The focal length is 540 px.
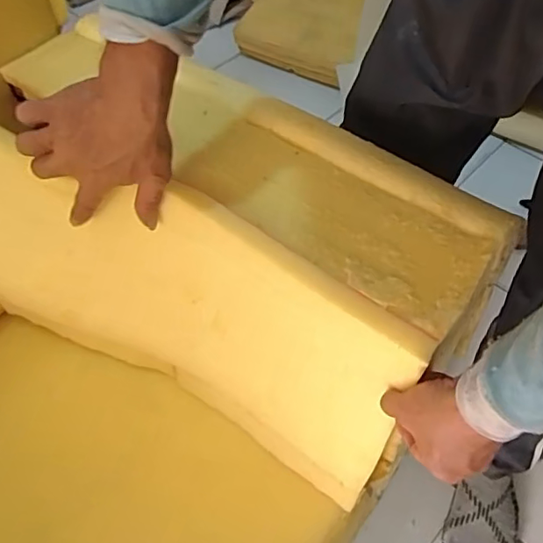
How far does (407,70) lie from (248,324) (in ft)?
1.05

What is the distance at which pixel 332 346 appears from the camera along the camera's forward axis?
0.52m

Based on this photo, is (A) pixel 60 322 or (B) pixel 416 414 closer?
(B) pixel 416 414

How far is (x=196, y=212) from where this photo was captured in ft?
1.71

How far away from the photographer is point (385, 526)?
89.8 centimetres

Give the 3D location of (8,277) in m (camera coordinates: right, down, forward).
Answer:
(-0.355, 0.008, 0.743)

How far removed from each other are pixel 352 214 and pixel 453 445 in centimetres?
21.7

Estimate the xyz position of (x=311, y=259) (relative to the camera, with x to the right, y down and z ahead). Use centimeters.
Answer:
(3.6, -1.1, 47.5)

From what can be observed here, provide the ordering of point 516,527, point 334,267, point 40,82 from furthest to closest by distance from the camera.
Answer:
point 516,527 → point 40,82 → point 334,267

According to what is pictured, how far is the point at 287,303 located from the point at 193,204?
130 millimetres

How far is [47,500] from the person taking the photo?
0.82 meters

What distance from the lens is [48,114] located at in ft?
1.51

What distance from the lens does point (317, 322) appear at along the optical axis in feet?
1.64

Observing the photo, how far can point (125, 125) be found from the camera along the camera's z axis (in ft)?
1.41

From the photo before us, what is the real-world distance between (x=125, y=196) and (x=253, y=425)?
375 mm

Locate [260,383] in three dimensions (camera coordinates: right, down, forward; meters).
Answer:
(-0.014, 0.140, 0.680)

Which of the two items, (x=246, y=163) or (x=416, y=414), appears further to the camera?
(x=246, y=163)

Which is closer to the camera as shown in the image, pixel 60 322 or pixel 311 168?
pixel 311 168

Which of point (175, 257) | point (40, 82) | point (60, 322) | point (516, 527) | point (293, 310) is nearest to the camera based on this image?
point (293, 310)

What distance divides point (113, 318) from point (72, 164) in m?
0.30

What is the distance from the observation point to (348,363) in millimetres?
519

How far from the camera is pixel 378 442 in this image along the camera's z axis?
1.931 ft

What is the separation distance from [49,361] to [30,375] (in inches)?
1.27
